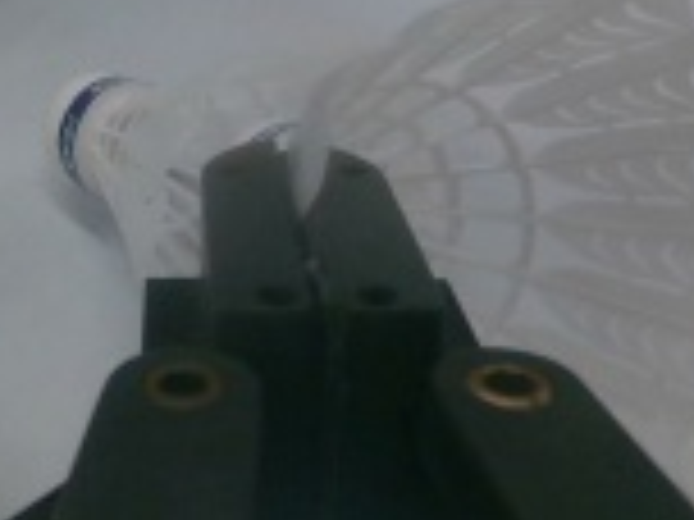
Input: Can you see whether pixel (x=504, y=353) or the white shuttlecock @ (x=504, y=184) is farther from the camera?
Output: The white shuttlecock @ (x=504, y=184) is the more distant one.
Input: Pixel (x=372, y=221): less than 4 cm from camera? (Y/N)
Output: N
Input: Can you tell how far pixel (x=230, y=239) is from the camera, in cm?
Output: Depth: 9.2 cm.
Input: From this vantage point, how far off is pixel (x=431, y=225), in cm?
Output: 15.3 cm from the camera.
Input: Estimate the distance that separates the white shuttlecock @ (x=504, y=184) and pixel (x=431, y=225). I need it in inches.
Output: ~0.5 in
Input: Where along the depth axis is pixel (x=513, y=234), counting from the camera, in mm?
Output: I'd estimate 150 mm.
